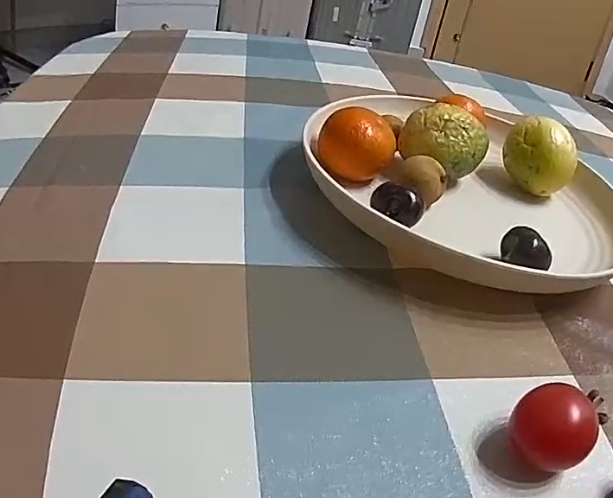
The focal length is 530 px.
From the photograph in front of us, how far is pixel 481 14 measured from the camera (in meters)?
2.179

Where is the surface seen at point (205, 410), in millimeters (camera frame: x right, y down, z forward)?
(-33, 50, 163)

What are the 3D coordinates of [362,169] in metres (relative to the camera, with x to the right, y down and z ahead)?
(0.029, -0.042, 0.276)

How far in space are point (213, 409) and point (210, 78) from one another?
324mm

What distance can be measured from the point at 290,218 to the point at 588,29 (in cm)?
262.8

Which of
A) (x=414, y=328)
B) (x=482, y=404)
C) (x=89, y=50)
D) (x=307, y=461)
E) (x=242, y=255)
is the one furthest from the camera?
(x=89, y=50)

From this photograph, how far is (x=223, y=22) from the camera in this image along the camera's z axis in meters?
1.651

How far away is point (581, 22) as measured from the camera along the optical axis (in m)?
2.196

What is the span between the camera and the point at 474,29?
7.293 ft

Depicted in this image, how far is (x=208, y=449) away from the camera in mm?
151

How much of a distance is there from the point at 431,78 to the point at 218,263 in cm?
37.4

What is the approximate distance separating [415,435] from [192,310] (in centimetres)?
9.4

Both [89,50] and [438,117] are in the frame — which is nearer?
[438,117]

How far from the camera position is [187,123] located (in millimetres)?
340

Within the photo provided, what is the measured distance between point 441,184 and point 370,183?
41 millimetres

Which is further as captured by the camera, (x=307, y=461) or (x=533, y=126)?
(x=533, y=126)

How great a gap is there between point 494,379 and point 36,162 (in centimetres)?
26.7

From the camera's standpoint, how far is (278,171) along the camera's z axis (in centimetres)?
29.7

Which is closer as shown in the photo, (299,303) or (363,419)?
(363,419)

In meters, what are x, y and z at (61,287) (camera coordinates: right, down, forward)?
(-0.100, 0.012, 0.200)

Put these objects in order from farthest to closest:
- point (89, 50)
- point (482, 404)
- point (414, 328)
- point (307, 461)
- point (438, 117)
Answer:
point (89, 50) → point (438, 117) → point (414, 328) → point (482, 404) → point (307, 461)

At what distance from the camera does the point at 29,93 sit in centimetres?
36.9

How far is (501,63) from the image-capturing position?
92.02 inches
